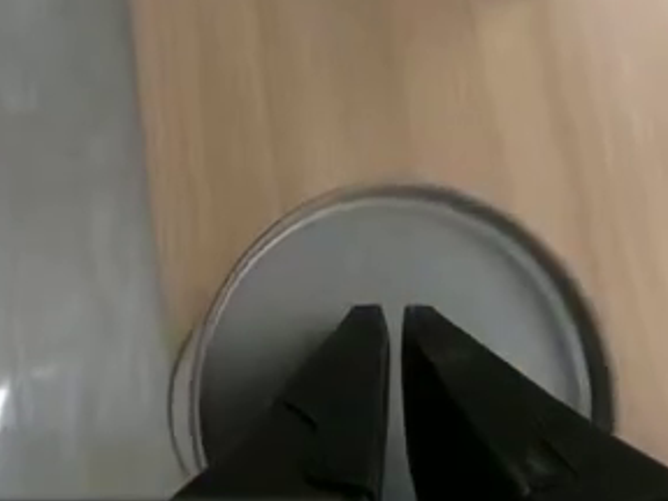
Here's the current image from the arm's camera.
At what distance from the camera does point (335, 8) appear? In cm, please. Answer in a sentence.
From where the picture was taken, point (335, 8) is about 23.3 cm away.

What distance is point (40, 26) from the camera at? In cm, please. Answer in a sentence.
Measured from the camera, point (40, 26) is 25.6 cm away.

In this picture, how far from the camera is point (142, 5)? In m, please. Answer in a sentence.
The depth of point (142, 5) is 0.218 m.

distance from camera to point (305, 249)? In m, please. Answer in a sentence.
Point (305, 249) has a depth from the camera of 0.115 m.

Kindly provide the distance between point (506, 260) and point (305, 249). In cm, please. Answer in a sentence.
The vector from point (506, 260) to point (305, 249) has a length of 3.2 cm.

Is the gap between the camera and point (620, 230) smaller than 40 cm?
yes

